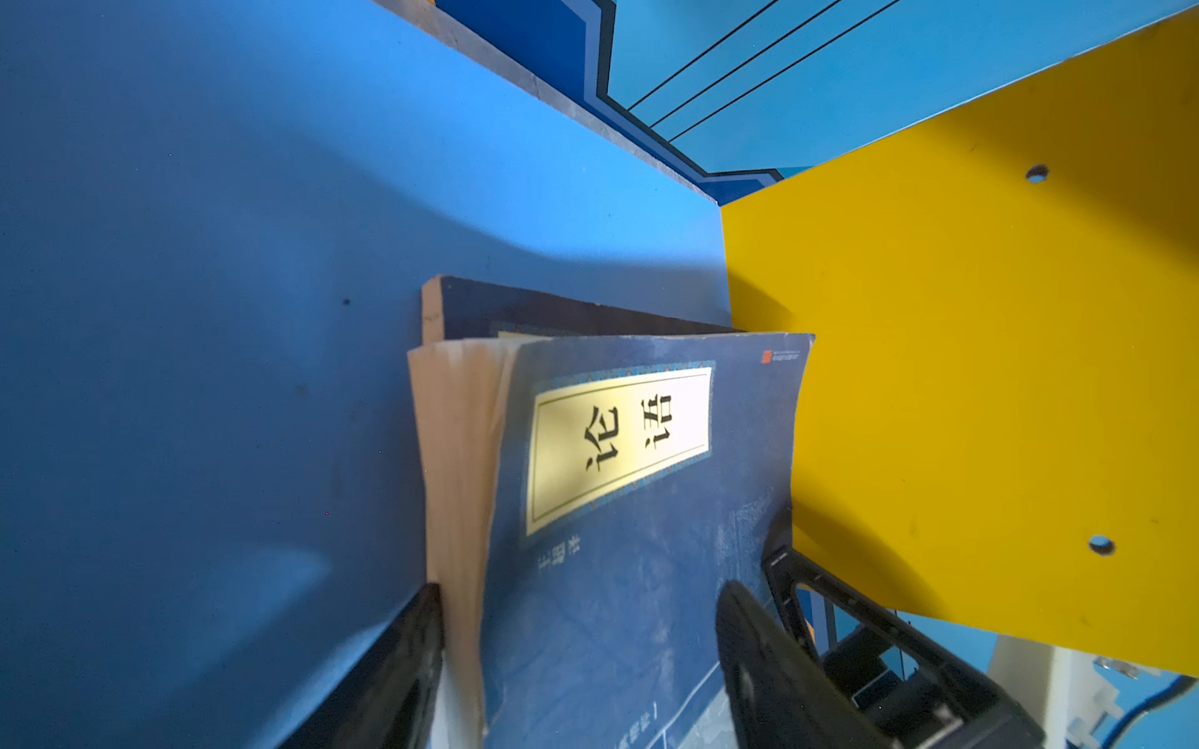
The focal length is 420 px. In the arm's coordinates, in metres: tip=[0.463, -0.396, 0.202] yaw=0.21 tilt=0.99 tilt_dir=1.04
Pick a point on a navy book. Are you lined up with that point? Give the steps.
Navy book: at (604, 506)
Going straight down, the gripper lands at: (557, 602)
Gap right in the image ≈ 0.014 m
Gap up in the image ≈ 0.019 m
Image right, in the arm's axes = (cos(yaw), sin(yaw)) = (cos(0.21), sin(0.21)) = (0.978, 0.208)
Image up, in the arm's axes = (-sin(yaw), cos(yaw)) = (-0.208, 0.978)
Move = gap right * image right + gap up * image up = 0.014 * (0.978, 0.208) + 0.019 * (-0.208, 0.978) = (0.010, 0.021) m
New position = tip + move = (0.463, -0.396) + (0.010, 0.021) = (0.473, -0.375) m
Length of the move = sqrt(0.010^2 + 0.021^2) = 0.023 m
Lined up (within 0.02 m)? 0.023 >= 0.02, so no
